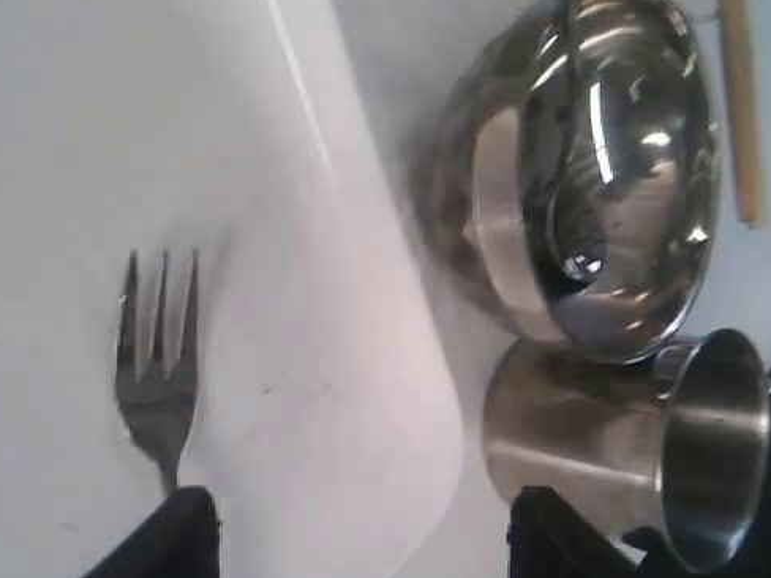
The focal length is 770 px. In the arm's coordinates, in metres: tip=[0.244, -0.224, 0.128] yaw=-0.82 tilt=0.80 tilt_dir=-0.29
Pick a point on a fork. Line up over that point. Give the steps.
Fork: pixel (160, 373)
Spot straight below the gripper: (102, 468)
Offset right in the image ≈ 0.015 m
Offset up in the image ≈ 0.023 m
Image right, in the arm's axes = (cos(yaw), sin(yaw)) = (cos(-0.82), sin(-0.82)) = (0.682, -0.731)
Image up, in the arm's axes = (-sin(yaw), cos(yaw)) = (0.731, 0.682)
Move = offset right * image right + offset up * image up = 0.015 * (0.682, -0.731) + 0.023 * (0.731, 0.682) = (0.027, 0.005) m
New position = tip + move = (0.244, -0.224) + (0.027, 0.005) = (0.271, -0.219) m
Length of the move = sqrt(0.027^2 + 0.005^2) = 0.027 m
Lined up already (within 0.02 m)? 0.027 >= 0.02, so no
